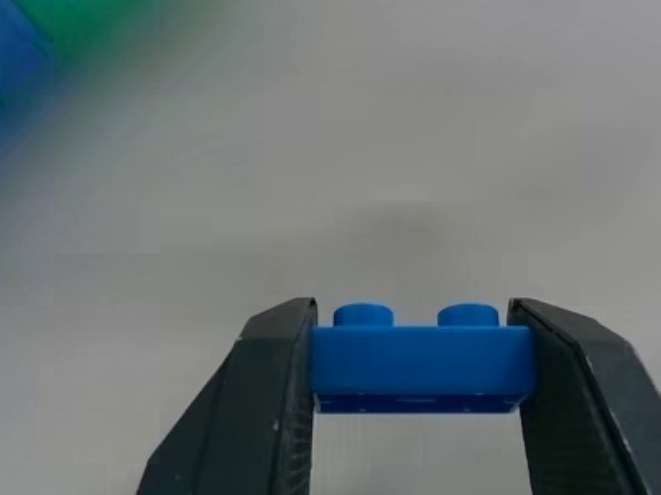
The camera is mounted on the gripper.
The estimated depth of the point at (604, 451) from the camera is 0.062 meters.
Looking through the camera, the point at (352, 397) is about 0.088 meters away.
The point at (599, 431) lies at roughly 0.063 meters from the camera.
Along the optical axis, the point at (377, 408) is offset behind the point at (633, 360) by 0.021 meters.
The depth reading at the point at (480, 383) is 0.086 meters.
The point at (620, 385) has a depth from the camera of 0.067 meters.
